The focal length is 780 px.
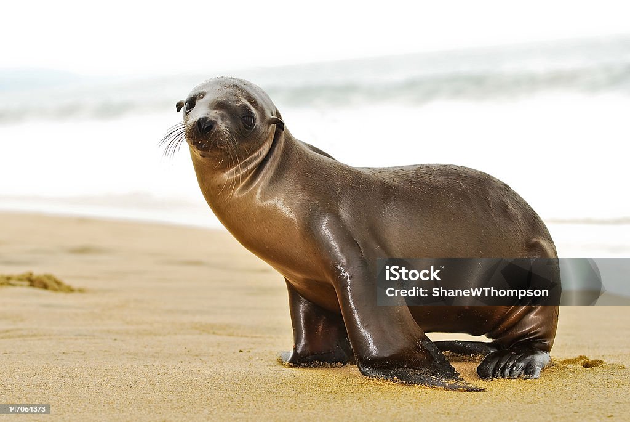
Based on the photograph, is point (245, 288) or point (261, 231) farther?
point (245, 288)

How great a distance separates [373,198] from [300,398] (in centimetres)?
95

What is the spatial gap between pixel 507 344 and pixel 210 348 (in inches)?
57.3

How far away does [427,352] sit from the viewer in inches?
117

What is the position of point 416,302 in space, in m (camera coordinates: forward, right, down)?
(3.27, 0.42, 0.38)

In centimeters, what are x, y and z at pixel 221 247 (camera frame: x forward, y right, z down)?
(898, -107, 42)

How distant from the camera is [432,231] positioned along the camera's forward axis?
3.27 metres

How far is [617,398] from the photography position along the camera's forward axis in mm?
2611

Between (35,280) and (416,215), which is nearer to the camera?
(416,215)

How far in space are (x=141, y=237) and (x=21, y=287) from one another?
3684mm

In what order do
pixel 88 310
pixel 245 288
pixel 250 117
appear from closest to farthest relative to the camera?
1. pixel 250 117
2. pixel 88 310
3. pixel 245 288

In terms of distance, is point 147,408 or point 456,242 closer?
point 147,408

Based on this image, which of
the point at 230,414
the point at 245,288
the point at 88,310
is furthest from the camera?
the point at 245,288

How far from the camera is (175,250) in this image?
8.53m

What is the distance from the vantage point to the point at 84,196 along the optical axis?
45.1 feet

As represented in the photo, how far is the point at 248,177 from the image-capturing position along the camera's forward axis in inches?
123

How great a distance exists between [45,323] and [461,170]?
2.48 metres

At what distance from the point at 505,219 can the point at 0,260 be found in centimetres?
551

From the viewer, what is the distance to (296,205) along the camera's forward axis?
3090 millimetres

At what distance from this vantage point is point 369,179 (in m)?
3.31

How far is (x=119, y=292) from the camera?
20.0 ft

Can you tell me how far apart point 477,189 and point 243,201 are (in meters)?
1.06

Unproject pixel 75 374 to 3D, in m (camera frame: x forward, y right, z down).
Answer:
(3.02, -0.92, 0.63)
